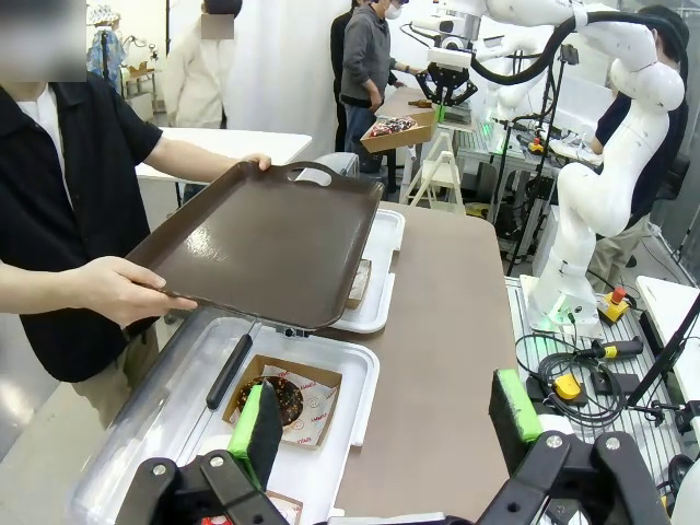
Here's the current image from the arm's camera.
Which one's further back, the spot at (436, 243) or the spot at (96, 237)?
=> The spot at (436, 243) is more distant.
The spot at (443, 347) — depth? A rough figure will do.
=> It's roughly 0.7 m from the lens.
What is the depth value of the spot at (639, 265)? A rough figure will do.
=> 2.7 m.
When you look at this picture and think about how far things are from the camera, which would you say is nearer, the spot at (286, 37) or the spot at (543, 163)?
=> It's the spot at (543, 163).
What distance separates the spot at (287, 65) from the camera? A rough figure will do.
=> Approximately 2.8 m.
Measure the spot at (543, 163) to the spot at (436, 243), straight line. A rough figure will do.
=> ~1.6 m
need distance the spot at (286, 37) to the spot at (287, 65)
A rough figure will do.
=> That's roughly 0.2 m.
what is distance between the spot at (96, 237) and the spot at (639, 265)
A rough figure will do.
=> It's about 3.5 m.
